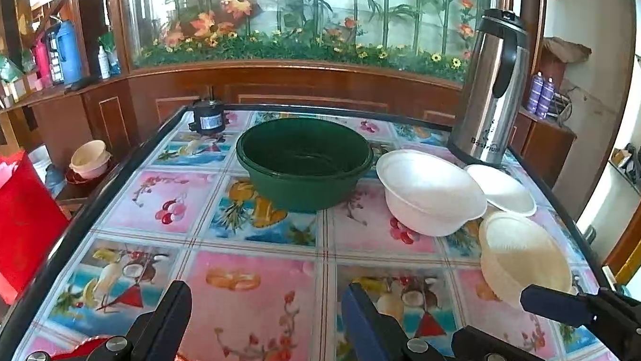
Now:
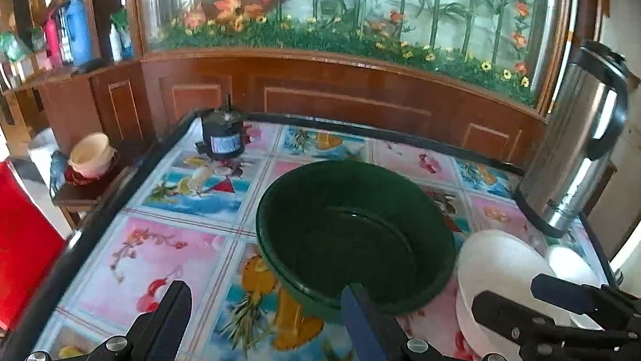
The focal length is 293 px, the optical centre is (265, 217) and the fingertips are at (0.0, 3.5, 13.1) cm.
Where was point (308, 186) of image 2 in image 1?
[272, 130]
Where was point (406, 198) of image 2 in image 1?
[340, 137]
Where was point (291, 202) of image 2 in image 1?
[260, 139]
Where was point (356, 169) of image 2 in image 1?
[307, 122]
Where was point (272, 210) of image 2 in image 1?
[246, 144]
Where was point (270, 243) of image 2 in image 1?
[245, 156]
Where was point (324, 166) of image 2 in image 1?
[284, 120]
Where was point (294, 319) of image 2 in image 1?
[266, 211]
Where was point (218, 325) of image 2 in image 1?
[214, 218]
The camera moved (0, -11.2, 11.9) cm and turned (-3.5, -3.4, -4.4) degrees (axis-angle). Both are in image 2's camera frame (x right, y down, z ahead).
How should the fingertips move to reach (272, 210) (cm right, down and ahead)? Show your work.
In image 1: (246, 144)
Lens distortion: small
Corrected for the turn = (246, 144) rotated by (3.5, 3.4, 4.4) degrees = (270, 124)
Disparity in y = 124 − 210 = -86 px
Pixels from centre = 124 − 217 = -93 px
Depth = (focal length × move down − pixels from centre × move ahead) ÷ disparity = (293 × (-11.2) − (-93) × 11.9) ÷ (-86) = (-3281.6 − (-1106.7)) ÷ (-86) = -2174.9 ÷ (-86) = 25.3 cm
Right of the camera = (x − centre x) × depth ÷ focal length = (272 − 265) × 25.3 ÷ 293 = 0.6 cm
Down from the camera = (y − centre y) × depth ÷ focal length = (210 − 217) × 25.3 ÷ 293 = -0.6 cm
From the fingertips = (right, down, depth) − fingertips = (0.6, -0.6, 25.3) − (0.0, 3.5, 13.1) = (0.6, -4.1, 12.2) cm
Would the fingertips close on that exact spot? no
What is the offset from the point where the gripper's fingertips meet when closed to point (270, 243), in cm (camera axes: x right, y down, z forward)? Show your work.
In image 1: (245, 156)
Lens distortion: small
Corrected for the turn = (245, 156) rotated by (3.5, 3.4, 4.4) degrees = (268, 136)
Disparity in y = 136 − 243 = -107 px
Pixels from centre = 136 − 217 = -81 px
Depth = (focal length × move down − pixels from centre × move ahead) ÷ disparity = (293 × (-11.2) − (-81) × 11.9) ÷ (-107) = (-3281.6 − (-963.9)) ÷ (-107) = -2317.7 ÷ (-107) = 21.7 cm
Right of the camera = (x − centre x) × depth ÷ focal length = (270 − 265) × 21.7 ÷ 293 = 0.4 cm
Down from the camera = (y − centre y) × depth ÷ focal length = (243 − 217) × 21.7 ÷ 293 = 1.9 cm
From the fingertips = (right, down, depth) − fingertips = (0.4, 1.9, 21.7) − (0.0, 3.5, 13.1) = (0.4, -1.6, 8.6) cm
Would the fingertips close on that exact spot? no
